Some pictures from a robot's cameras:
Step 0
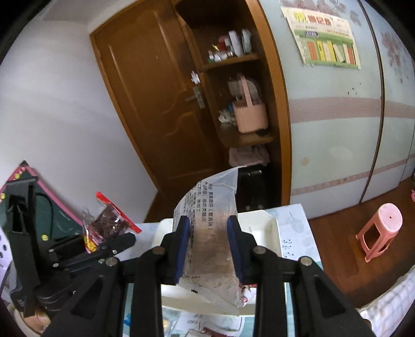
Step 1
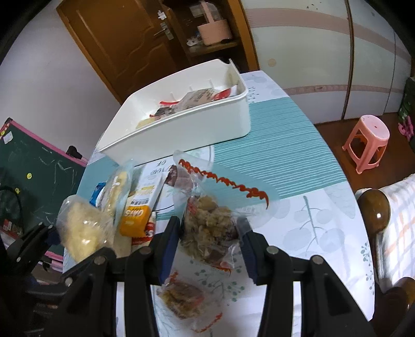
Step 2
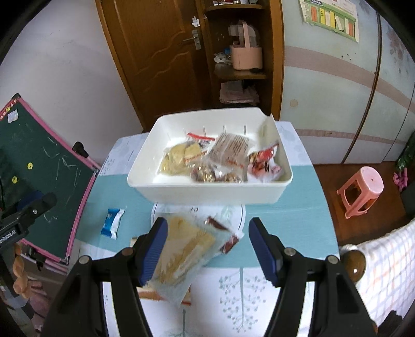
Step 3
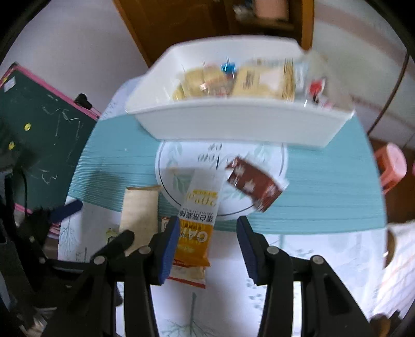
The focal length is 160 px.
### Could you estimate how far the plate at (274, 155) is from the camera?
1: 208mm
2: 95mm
1

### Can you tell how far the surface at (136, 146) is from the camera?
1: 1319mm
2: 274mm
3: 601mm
2

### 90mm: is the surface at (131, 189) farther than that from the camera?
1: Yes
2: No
1

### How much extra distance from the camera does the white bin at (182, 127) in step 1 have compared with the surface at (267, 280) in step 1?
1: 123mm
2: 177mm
2

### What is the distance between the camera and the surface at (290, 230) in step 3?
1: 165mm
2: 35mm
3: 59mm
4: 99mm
1

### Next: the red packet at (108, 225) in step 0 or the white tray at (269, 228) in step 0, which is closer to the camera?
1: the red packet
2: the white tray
1

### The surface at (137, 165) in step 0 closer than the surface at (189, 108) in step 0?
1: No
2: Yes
1

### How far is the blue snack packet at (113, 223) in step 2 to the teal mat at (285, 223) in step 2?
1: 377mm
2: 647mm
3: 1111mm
1

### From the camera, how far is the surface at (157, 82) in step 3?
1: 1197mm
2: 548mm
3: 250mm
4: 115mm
3

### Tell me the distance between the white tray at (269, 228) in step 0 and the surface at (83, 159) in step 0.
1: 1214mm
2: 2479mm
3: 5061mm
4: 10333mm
1

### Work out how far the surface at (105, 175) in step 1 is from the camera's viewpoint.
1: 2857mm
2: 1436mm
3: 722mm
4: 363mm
4

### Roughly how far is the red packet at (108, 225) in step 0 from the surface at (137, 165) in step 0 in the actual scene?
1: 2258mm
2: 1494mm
2

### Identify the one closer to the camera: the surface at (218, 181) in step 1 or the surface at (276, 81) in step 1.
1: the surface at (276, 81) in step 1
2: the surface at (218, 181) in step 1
2

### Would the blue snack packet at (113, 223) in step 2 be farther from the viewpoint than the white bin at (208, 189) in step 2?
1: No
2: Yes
2

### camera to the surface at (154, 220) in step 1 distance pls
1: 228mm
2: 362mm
1

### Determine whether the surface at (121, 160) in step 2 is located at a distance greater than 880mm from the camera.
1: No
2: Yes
1

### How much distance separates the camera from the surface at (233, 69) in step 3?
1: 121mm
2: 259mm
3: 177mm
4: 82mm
2

